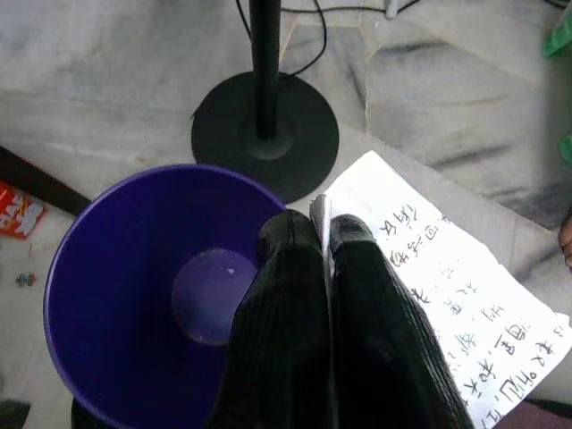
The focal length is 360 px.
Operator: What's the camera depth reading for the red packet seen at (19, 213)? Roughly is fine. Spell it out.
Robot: six hundred eight millimetres
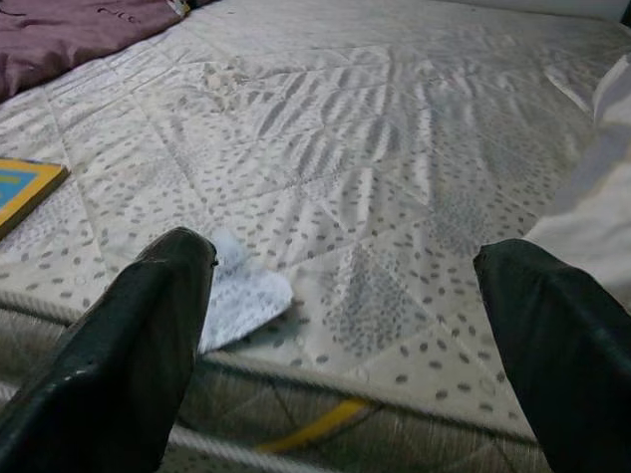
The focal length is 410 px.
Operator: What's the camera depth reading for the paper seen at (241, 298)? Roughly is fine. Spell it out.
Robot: two hundred eighty-seven millimetres
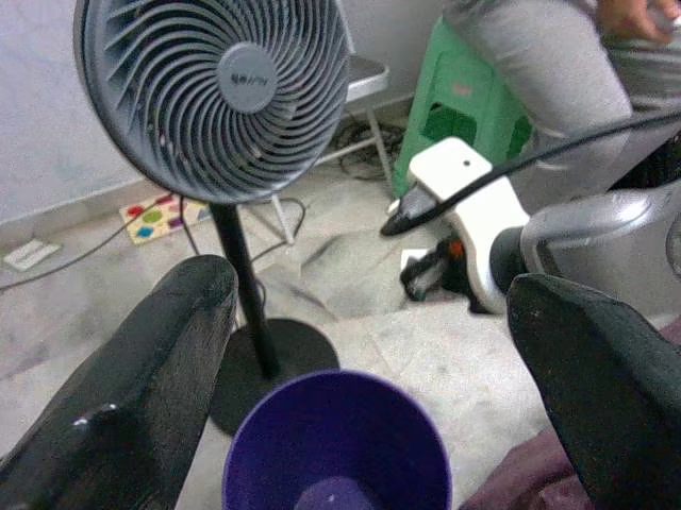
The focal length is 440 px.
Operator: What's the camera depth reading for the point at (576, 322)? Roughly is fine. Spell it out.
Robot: seventy-seven millimetres
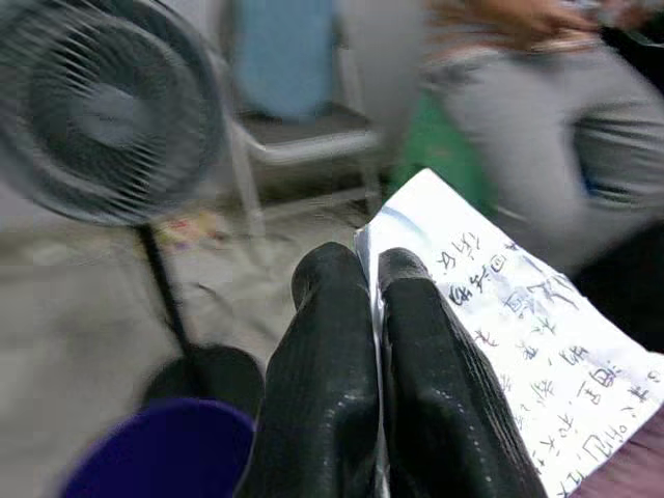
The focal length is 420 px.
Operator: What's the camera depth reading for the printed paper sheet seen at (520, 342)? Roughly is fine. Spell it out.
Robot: one hundred eight millimetres
